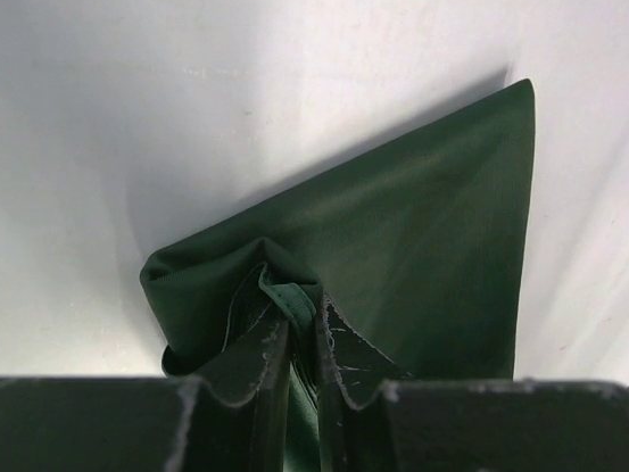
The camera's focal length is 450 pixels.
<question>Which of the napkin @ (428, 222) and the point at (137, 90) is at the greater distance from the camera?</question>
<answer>The napkin @ (428, 222).</answer>
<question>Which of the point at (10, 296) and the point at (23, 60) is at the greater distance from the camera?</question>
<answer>The point at (10, 296).</answer>
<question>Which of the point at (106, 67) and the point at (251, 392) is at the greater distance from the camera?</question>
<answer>The point at (106, 67).</answer>
